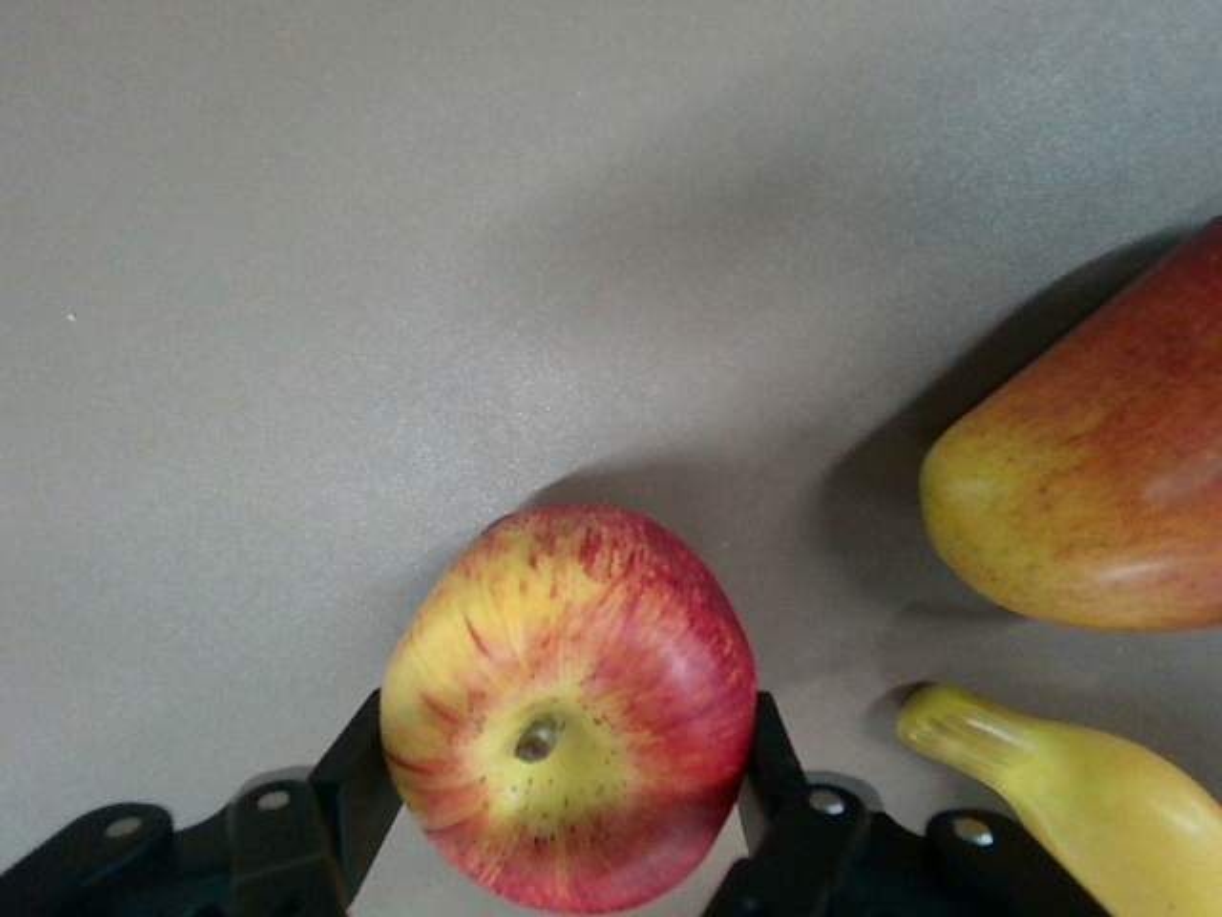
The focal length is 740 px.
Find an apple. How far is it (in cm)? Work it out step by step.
Pixel: (569, 682)
Edges: (475, 879), (675, 538)
Apparent size = sqrt((675 - 475)^2 + (879 - 538)^2) = 395 px
Real size ≈ 7.0 cm
Distance = focal length * real size / apparent size = 740 * 7.0 / 395 = 13.1 cm
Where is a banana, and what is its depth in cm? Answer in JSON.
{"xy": [1114, 810], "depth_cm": 15.7}
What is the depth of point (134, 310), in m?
0.18
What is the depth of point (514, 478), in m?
0.18
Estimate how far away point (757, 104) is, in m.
0.16
